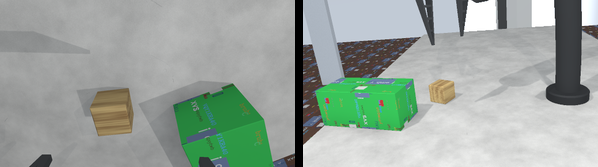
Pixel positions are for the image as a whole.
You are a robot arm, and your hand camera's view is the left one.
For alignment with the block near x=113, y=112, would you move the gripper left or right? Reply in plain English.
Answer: The block near x=113, y=112 lies to the gripper's left.
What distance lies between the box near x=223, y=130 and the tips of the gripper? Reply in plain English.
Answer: Measured from the fingertips, the box near x=223, y=130 is 12.9 centimetres away.
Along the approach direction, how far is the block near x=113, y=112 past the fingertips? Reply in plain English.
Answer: In the gripper's forward direction, the gap from the tips to the block near x=113, y=112 measures 11.2 centimetres.
